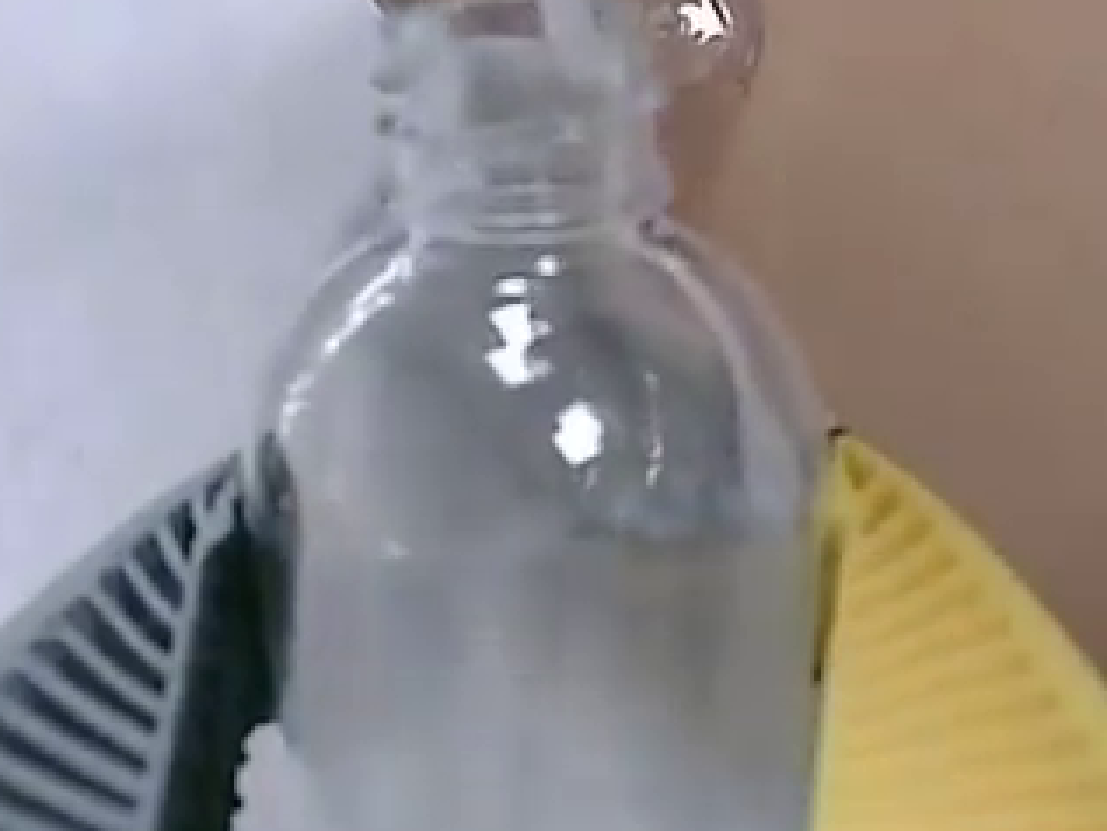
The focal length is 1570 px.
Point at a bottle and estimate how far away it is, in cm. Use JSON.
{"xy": [539, 445], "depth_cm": 10.4}
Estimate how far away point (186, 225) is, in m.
0.270
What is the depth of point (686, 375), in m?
0.106
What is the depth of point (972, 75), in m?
0.226
